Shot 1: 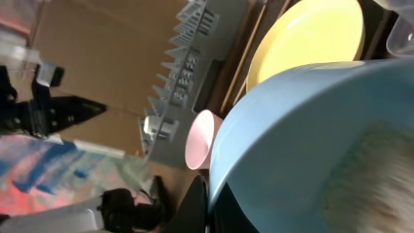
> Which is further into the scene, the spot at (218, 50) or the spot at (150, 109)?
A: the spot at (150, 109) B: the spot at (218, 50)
A: the spot at (150, 109)
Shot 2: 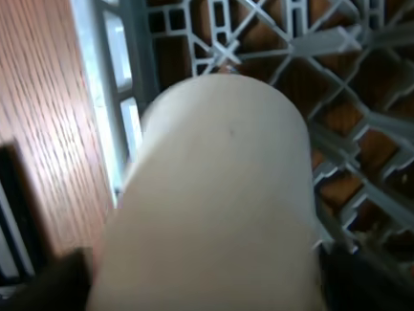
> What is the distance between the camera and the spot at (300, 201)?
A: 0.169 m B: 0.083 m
B: 0.083 m
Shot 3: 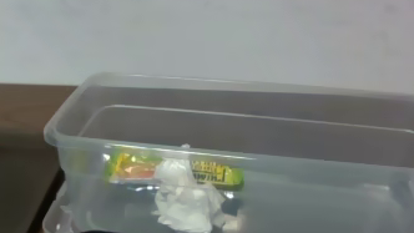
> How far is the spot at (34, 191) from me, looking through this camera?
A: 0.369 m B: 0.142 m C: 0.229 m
A: 0.369 m
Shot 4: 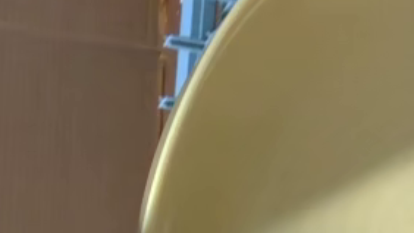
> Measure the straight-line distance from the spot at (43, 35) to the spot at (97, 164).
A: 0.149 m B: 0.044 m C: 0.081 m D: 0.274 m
A: 0.149 m
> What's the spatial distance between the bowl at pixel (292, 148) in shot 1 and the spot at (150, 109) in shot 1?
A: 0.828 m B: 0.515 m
A: 0.828 m
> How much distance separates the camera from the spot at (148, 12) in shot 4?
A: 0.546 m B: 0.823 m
A: 0.546 m
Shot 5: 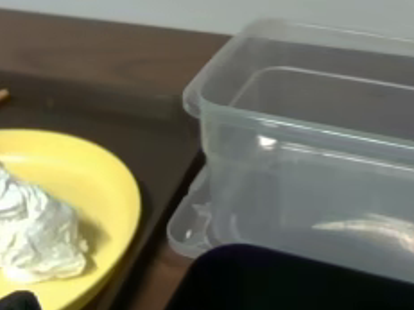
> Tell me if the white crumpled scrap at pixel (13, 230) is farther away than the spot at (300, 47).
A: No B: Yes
A: No
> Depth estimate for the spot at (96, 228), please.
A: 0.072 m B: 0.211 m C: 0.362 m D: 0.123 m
C: 0.362 m
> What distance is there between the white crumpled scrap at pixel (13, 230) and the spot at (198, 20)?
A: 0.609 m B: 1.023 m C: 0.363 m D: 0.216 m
C: 0.363 m
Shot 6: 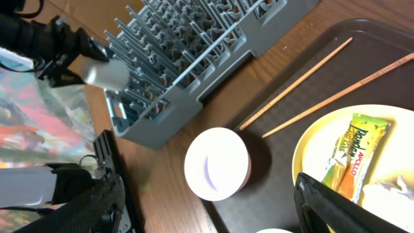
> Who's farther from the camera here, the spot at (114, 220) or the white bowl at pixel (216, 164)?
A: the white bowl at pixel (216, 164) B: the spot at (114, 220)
A: the white bowl at pixel (216, 164)
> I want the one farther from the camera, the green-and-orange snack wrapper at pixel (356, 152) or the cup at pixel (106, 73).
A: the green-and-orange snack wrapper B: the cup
B: the cup
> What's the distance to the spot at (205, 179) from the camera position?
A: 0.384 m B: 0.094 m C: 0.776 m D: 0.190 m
A: 0.384 m
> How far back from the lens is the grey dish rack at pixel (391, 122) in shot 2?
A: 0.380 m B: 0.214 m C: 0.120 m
B: 0.214 m
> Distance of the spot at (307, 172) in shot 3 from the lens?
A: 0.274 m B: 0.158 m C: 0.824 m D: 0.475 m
A: 0.274 m
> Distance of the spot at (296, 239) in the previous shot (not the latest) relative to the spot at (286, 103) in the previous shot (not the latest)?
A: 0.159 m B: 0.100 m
B: 0.100 m
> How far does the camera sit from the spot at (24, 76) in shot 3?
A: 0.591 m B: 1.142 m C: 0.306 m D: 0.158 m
A: 0.591 m
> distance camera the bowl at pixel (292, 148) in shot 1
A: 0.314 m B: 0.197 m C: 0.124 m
C: 0.124 m
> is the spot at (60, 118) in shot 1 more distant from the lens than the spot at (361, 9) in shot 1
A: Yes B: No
A: Yes
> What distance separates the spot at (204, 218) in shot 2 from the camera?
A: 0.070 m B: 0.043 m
A: 0.070 m
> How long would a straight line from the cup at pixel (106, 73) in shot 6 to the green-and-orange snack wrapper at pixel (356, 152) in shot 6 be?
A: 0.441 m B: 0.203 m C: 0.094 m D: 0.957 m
A: 0.441 m
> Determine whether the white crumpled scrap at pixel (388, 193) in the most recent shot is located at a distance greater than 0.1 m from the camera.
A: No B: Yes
B: Yes
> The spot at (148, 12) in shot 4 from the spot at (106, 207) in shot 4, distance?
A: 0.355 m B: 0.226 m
B: 0.226 m
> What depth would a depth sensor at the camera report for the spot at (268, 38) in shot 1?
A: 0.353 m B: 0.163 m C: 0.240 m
A: 0.353 m
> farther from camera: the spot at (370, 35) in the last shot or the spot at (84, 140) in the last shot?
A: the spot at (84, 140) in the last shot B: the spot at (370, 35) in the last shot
A: the spot at (84, 140) in the last shot
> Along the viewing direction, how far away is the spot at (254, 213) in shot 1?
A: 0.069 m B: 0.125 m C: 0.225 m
B: 0.125 m
